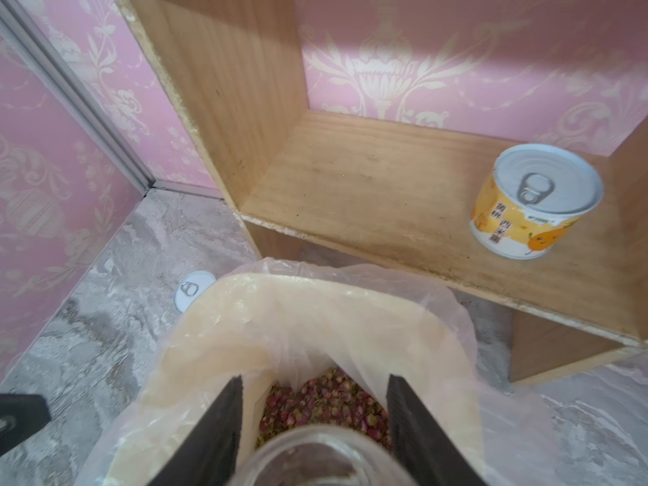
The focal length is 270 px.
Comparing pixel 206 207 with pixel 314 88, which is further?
pixel 206 207

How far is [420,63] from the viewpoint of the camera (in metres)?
0.336

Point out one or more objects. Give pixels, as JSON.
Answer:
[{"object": "jar", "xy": [327, 458]}]

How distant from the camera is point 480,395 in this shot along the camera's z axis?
16.2 centimetres

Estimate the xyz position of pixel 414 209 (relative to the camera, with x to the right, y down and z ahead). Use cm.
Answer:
(9.7, -3.4, 30.0)

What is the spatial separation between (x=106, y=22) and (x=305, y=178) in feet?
1.316

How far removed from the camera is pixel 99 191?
614mm

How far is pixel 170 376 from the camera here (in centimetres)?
19.0

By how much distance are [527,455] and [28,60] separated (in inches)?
31.78

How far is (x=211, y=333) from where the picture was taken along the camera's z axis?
21.0 cm

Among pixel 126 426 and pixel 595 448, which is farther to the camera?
pixel 595 448

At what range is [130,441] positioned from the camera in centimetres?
16.6

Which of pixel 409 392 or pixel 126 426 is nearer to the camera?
pixel 409 392

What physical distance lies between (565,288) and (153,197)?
0.766 metres

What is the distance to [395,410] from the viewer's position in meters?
0.088

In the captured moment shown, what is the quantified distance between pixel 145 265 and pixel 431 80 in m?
0.596

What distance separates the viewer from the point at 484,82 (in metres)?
0.334

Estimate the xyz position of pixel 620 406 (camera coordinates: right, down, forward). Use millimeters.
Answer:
(388, 200, 377)
